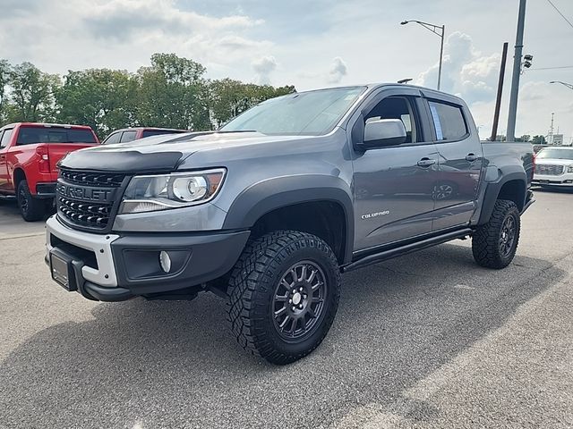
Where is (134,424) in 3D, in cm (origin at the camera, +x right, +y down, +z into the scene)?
(-76, 105, 218)

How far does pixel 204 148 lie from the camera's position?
250cm

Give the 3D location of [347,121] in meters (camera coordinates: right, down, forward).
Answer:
(0.45, -0.67, 3.19)

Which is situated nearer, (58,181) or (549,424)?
(549,424)

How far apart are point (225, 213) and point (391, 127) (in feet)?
4.65

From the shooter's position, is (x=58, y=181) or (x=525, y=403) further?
(x=58, y=181)

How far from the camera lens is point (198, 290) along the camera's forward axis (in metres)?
2.70

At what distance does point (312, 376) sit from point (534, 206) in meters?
11.0

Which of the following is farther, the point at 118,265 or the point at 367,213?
the point at 367,213

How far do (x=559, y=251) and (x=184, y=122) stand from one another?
2084 inches

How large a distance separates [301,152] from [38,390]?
209 cm

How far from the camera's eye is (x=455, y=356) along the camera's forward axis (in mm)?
2900

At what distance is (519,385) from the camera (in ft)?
8.40

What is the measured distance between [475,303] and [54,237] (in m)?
3.44

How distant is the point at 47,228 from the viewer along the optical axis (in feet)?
10.0

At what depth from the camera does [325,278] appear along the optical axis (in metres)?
2.94

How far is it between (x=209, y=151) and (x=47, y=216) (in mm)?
7343

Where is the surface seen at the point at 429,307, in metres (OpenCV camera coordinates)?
(1.24, 0.81, 3.81)

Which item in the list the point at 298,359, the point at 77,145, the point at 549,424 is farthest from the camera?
the point at 77,145

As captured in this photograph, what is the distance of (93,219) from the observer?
258 centimetres

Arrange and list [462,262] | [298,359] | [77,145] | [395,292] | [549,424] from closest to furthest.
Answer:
[549,424], [298,359], [395,292], [462,262], [77,145]

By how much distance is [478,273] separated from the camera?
4.90 meters

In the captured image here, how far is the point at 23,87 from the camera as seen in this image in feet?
184
